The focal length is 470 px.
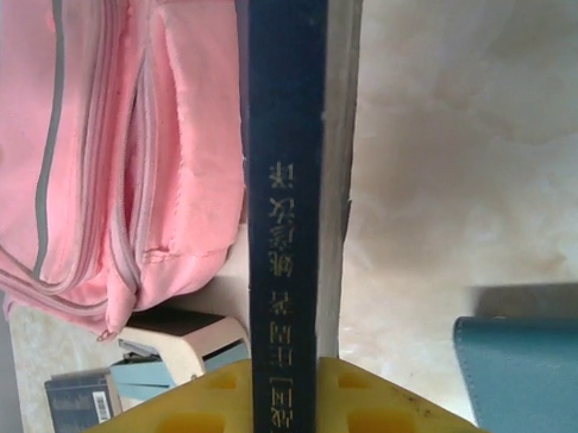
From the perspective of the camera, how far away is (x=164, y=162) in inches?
9.40

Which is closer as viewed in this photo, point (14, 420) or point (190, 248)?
point (190, 248)

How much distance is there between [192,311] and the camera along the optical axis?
1.132 ft

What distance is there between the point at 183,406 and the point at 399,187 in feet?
0.55

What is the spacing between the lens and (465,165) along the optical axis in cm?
19.7

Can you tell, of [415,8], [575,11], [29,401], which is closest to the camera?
[575,11]

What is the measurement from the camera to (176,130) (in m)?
0.23

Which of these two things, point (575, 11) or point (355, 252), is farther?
point (355, 252)

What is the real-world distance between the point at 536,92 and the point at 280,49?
0.529 feet

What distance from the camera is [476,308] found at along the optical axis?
201 millimetres

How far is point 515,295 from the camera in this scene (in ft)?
0.62

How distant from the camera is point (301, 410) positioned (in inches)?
2.39

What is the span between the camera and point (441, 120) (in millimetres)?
202

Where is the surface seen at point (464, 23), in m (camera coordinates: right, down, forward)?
(0.072, -0.079, 0.190)

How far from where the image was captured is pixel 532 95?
176mm

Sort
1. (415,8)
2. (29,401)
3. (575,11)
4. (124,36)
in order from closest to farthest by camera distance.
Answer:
(575,11), (415,8), (124,36), (29,401)

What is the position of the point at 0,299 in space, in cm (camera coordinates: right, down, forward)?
(-44.8, 12.8, 71.8)

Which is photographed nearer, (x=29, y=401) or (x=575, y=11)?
(x=575, y=11)

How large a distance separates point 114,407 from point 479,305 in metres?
0.38

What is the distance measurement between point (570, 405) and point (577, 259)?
0.05 metres

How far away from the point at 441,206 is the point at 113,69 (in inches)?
7.42

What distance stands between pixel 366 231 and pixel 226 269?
0.386 ft

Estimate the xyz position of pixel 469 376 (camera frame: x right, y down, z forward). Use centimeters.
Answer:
(7.4, 6.6, 19.4)
